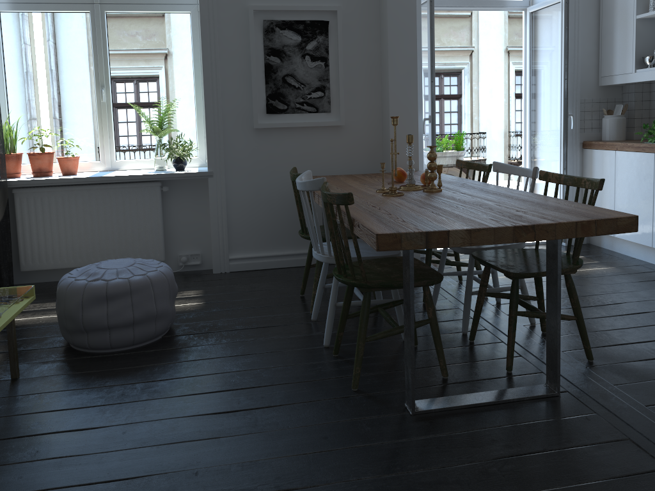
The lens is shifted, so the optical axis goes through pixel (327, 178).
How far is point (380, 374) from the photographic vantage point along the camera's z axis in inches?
96.4

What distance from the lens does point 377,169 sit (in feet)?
14.5

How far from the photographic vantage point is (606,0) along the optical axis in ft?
14.9

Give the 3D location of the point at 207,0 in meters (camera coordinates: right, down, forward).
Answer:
(-0.86, -1.27, 4.03)

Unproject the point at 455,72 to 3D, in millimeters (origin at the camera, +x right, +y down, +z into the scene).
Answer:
(3004, -2492, 13257)

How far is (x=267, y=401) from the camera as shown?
2252 millimetres

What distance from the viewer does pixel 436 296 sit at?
3.29 m

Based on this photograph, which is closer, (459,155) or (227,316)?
(227,316)

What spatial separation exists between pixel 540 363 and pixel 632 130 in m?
2.92

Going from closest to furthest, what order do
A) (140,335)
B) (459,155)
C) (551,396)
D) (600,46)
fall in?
(551,396), (140,335), (600,46), (459,155)

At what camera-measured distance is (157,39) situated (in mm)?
4476

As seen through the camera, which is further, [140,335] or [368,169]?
[368,169]

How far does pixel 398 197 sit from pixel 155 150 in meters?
2.31

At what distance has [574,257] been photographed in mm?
2493

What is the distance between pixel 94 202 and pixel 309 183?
208 centimetres

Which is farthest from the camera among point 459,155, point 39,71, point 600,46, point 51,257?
point 459,155

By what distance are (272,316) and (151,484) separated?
59.9 inches

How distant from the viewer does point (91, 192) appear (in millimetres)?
4046

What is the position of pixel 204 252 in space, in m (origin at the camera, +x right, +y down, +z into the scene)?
(-0.95, 0.57, 4.33)

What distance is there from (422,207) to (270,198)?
1.97m

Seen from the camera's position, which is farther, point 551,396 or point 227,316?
point 227,316

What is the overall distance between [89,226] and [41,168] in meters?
0.56

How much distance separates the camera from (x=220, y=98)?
4.11m
